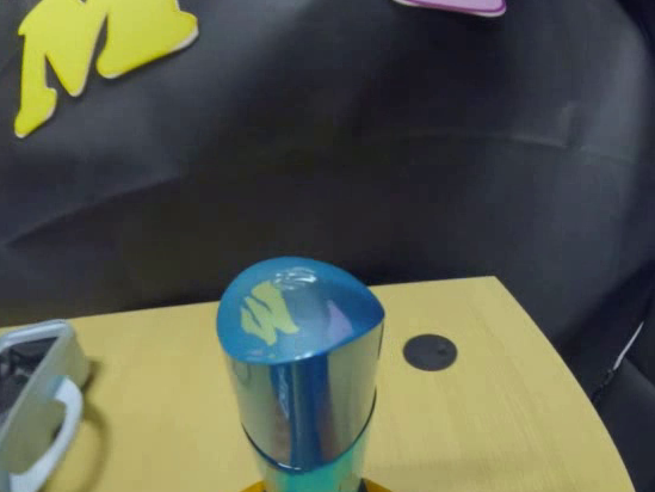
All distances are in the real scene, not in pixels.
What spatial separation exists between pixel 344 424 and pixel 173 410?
0.987 feet

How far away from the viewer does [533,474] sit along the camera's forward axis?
0.617 ft

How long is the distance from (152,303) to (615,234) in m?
0.712

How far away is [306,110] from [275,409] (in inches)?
15.44

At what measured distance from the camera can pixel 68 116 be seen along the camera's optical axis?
0.410 m

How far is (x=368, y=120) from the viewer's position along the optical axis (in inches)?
15.84

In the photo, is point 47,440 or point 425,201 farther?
point 425,201

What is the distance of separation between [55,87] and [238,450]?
57.4 centimetres

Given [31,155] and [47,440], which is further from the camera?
[31,155]

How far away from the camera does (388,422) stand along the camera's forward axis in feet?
0.856

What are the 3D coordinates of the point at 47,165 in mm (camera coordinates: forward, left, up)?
(436, 403, 160)

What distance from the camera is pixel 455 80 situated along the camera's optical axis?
0.380 m

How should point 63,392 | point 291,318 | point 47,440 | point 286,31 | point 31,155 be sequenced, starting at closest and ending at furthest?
1. point 291,318
2. point 47,440
3. point 63,392
4. point 286,31
5. point 31,155

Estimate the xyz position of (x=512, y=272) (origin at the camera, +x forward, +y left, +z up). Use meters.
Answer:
(0.473, -0.251, -0.032)

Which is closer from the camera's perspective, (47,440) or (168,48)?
(47,440)

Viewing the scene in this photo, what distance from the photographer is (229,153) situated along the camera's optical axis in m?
0.422

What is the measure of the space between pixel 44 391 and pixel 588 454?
479 millimetres

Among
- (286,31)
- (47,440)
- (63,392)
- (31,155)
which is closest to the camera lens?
(47,440)

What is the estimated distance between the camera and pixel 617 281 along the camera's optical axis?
1.589 ft

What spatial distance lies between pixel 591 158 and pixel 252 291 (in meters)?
0.526

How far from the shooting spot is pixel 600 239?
455 mm

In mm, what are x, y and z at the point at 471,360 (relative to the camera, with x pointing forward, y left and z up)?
(320, -137, -115)

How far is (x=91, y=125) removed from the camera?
41.5cm
